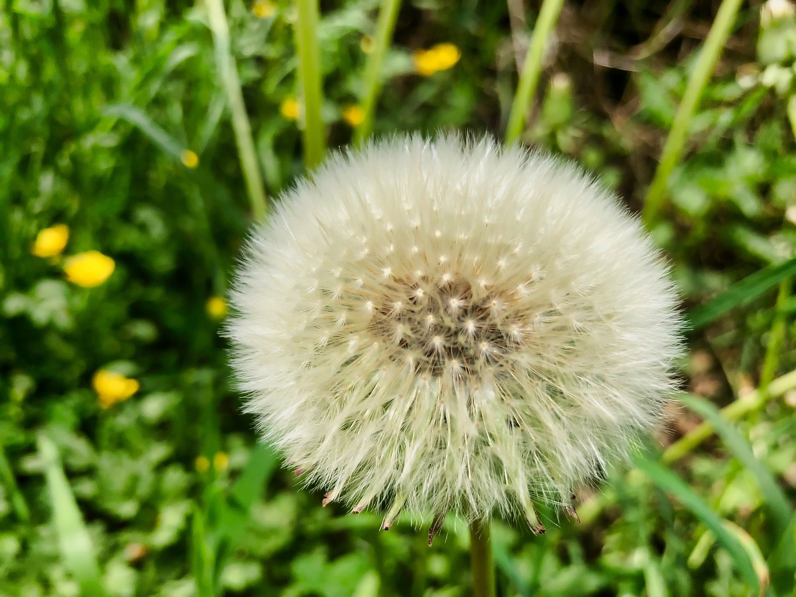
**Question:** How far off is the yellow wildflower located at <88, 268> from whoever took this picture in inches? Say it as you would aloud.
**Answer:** twelve inches

